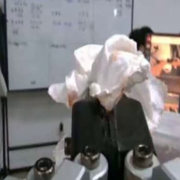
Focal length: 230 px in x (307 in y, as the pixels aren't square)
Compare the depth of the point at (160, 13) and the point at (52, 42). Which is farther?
point at (160, 13)
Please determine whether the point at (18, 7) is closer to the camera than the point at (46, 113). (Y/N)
Y.
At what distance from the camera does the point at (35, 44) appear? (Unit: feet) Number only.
8.3
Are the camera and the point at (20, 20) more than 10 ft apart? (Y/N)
N.
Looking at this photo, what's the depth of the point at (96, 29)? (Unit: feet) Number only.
9.1
